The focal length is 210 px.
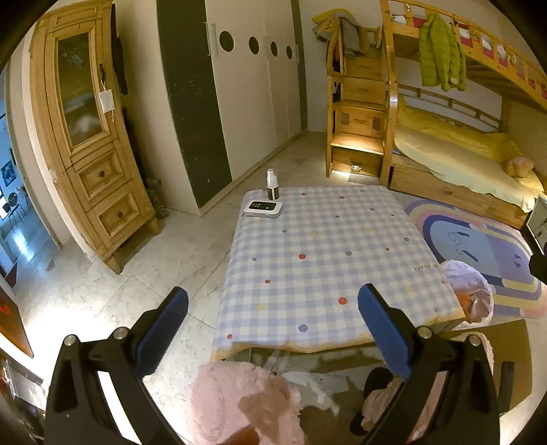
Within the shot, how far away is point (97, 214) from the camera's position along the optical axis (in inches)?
30.63

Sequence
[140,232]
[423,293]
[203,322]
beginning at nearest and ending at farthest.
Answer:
[423,293], [203,322], [140,232]

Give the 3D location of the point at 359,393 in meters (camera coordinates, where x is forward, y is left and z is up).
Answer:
(0.496, -0.285, -0.529)

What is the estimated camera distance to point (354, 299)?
33.5cm

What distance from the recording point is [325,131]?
8.639 ft

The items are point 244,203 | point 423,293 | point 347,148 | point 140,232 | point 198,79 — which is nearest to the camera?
point 423,293

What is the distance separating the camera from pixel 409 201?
1266 millimetres

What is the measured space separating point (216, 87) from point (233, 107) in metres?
0.231

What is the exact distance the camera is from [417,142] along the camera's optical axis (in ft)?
3.837

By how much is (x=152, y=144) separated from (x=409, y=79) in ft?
9.261

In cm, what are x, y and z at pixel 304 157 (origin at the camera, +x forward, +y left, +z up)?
(195.5, -30.9, 72.5)

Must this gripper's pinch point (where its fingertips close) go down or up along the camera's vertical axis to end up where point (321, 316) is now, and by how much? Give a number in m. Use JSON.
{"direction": "down", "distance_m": 0.103}

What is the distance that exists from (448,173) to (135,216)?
6.649ft

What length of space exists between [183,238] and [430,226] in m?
1.517

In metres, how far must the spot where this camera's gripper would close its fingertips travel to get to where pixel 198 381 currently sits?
0.205

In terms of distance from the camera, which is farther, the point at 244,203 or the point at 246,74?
the point at 246,74

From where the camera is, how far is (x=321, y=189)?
629 mm

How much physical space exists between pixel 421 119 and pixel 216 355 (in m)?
2.605

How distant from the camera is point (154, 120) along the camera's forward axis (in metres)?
0.944

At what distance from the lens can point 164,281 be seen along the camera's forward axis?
932 millimetres

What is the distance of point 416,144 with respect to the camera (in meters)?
1.146

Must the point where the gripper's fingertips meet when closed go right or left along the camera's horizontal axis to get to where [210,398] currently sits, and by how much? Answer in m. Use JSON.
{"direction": "left", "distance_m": 0.077}

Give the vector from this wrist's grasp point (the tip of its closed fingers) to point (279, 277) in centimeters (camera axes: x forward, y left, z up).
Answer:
(26.1, -1.3, -5.1)

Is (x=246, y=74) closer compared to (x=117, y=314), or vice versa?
(x=117, y=314)

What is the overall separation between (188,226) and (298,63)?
90.30 inches

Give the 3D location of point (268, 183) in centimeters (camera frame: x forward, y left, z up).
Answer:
(57.1, 1.2, 13.1)

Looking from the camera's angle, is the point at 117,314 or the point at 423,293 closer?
the point at 423,293
